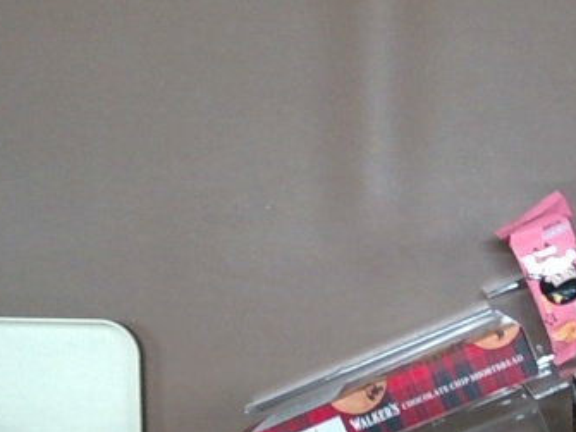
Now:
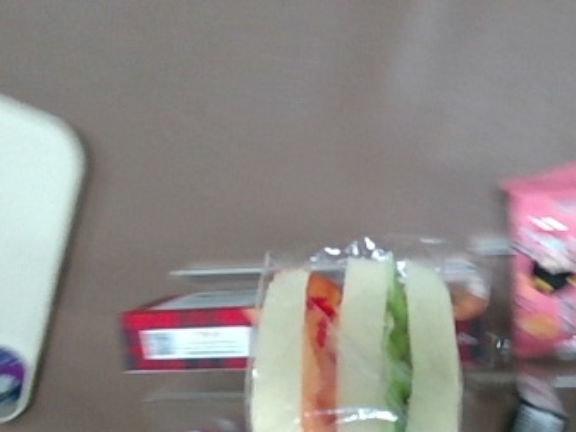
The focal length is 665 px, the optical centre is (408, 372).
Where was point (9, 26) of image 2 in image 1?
[46, 260]
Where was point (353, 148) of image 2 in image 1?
[358, 253]
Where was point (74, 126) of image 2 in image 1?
[119, 321]
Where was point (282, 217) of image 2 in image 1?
[319, 329]
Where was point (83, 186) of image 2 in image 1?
[142, 366]
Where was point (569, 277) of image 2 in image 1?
out of view
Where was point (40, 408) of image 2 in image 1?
out of view
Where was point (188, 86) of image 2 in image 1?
[207, 254]
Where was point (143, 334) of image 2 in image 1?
out of view
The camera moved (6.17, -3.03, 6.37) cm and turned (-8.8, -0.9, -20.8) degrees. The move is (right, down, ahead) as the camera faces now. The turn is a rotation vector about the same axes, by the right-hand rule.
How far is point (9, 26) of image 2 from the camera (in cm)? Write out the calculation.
In image 1: (46, 260)
Lens distortion: small
Corrected for the turn = (46, 260) rotated by (8.8, 0.9, 20.8) degrees = (125, 27)
Parallax in x = 125 − 9 = 116 px
Pixels from centre = 125 − 408 = -283 px
Depth = (focal length × move right − pixels from centre × move ahead) / parallax = (665 × 6.17 − (-283) × 6.37) / 116 = (4103.05 − (-1802.71)) / 116 = 5905.76 / 116 = 50.9 cm
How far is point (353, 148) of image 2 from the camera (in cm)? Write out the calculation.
In image 1: (358, 253)
Lens distortion: small
Corrected for the turn = (358, 253) rotated by (8.8, 0.9, 20.8) degrees = (433, 137)
Parallax in x = 433 − 353 = 80 px
Pixels from centre = 433 − 408 = 25 px
Depth = (focal length × move right − pixels from centre × move ahead) / parallax = (665 × 6.17 − 25 × 6.37) / 80 = (4103.05 − 159.25) / 80 = 3943.8 / 80 = 49.3 cm
